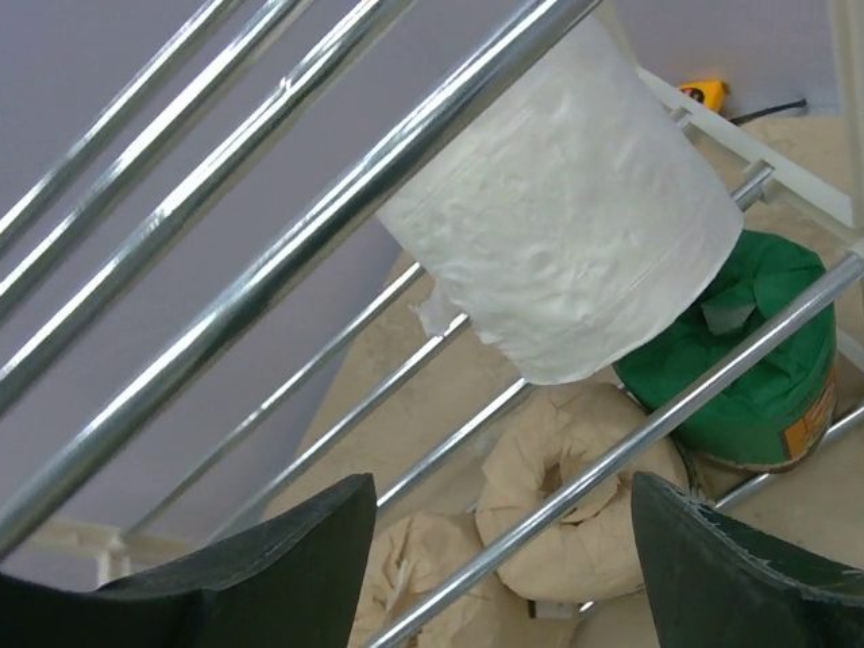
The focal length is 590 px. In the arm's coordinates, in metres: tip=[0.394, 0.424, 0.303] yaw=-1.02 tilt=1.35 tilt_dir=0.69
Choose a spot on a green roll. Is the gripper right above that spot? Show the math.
Green roll: at (774, 405)
Spot straight below the gripper: (738, 610)
Offset right in the picture ≈ 0.058 m
Offset up in the picture ≈ 0.064 m
Picture right, in the arm's axes = (cos(yaw), sin(yaw)) = (cos(-1.02), sin(-1.02)) = (0.523, -0.852)
Picture up, in the arm's axes = (-sin(yaw), cos(yaw)) = (0.852, 0.523)
Move = offset right × picture right + offset up × picture up = 0.058 × (0.523, -0.852) + 0.064 × (0.852, 0.523) = (0.085, -0.016) m
Goal = tip + move = (0.394, 0.424) + (0.085, -0.016) = (0.479, 0.408) m
Distance to move = √(0.085² + (-0.016)²) = 0.086 m
Lined up (within 0.02 m)? 0.086 ≥ 0.02, so no
